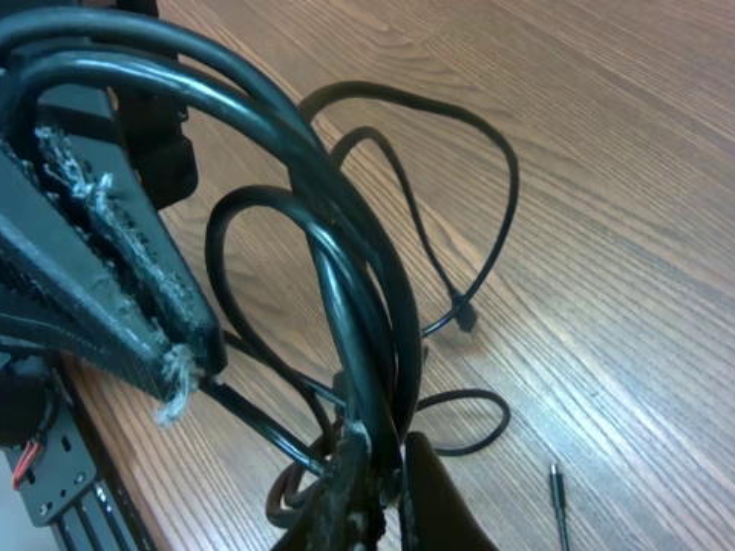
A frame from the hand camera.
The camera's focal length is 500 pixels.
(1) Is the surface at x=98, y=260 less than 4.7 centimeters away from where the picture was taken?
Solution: No
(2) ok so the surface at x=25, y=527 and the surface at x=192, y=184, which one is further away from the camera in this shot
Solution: The surface at x=25, y=527
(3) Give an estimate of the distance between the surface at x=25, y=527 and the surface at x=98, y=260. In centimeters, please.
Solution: 52.0 centimeters
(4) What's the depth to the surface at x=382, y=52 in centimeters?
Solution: 53.5 centimeters
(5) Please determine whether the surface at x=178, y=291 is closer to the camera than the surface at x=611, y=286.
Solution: Yes
